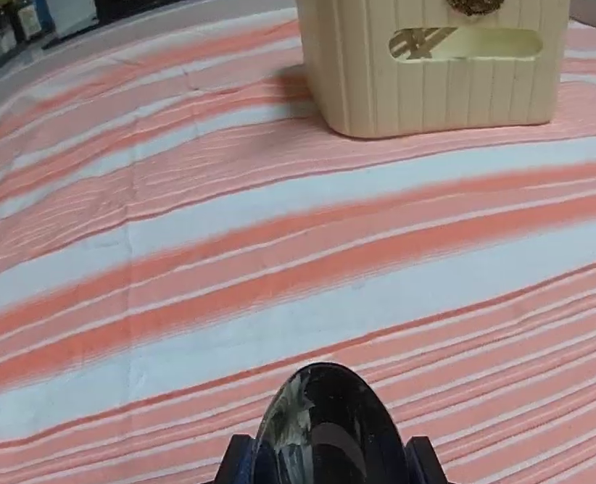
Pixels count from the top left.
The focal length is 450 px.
For this image, determine the depth of the point at 262,389. -> It's about 13.9 cm away.
How far does the camera sit from the point at 108,111? -> About 38.3 cm from the camera.
Please identify which of the point at 280,75 and the point at 373,322 is nearest the camera. -> The closer one is the point at 373,322.
Q: distance between the point at 108,111 and the point at 455,388? -> About 38.2 cm.
Tell me which of the point at 176,248 and the point at 455,388 is more distant from the lens. -> My answer is the point at 176,248.
How far away does the point at 233,283 sit from the point where this was shot? -> That's 17.9 cm.
